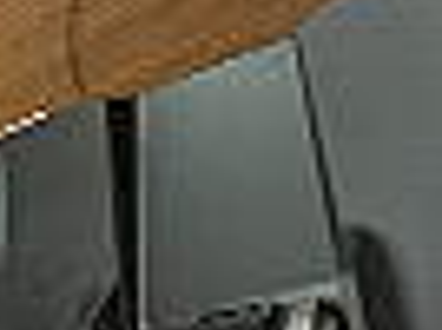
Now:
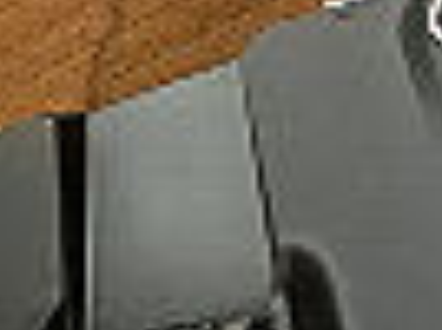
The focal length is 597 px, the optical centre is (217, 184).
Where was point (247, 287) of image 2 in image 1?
[308, 268]
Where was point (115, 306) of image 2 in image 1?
[170, 289]
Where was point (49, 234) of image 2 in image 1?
[102, 218]
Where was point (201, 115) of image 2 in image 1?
[255, 94]
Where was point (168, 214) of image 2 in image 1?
[223, 196]
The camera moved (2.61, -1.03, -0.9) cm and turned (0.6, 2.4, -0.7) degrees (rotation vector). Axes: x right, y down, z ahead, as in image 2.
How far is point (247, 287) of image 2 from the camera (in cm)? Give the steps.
Match in image 1: (308, 268)
Lens distortion: small
With the camera's turn undone = (308, 268) rotated by (-0.6, -2.4, 0.7) degrees = (282, 275)
Disparity in x = 282 − 247 = 35 px
Pixels from centre = 282 − 217 = 65 px
Depth = (focal length × move right − pixels from centre × move ahead) ÷ disparity = (597 × 2.61 − 65 × (-0.9)) ÷ 35 = (1558.17 − (-58.5)) ÷ 35 = 1616.67 ÷ 35 = 46.2 cm
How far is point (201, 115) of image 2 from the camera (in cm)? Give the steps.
Match in image 1: (255, 94)
Lens distortion: small
With the camera's turn undone = (255, 94) rotated by (-0.6, -2.4, 0.7) degrees = (231, 101)
Disparity in x = 231 − 201 = 30 px
Pixels from centre = 231 − 217 = 14 px
Depth = (focal length × move right − pixels from centre × move ahead) ÷ disparity = (597 × 2.61 − 14 × (-0.9)) ÷ 30 = (1558.17 − (-12.6)) ÷ 30 = 1570.77 ÷ 30 = 52.4 cm
